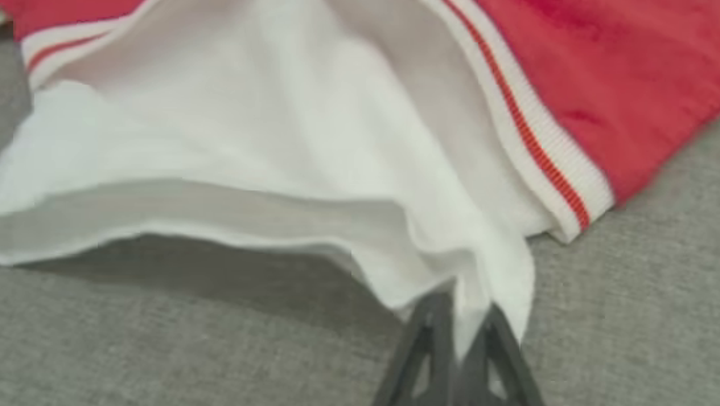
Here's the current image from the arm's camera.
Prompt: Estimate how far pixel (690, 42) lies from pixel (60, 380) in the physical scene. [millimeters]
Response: ~161 millimeters

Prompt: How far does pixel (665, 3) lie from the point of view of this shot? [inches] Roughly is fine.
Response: ~7 inches

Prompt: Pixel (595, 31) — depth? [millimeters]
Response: ~155 millimeters

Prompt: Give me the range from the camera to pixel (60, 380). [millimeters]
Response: ~126 millimeters

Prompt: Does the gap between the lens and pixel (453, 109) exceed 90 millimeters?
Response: yes

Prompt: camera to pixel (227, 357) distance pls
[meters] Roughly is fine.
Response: ~0.13 meters

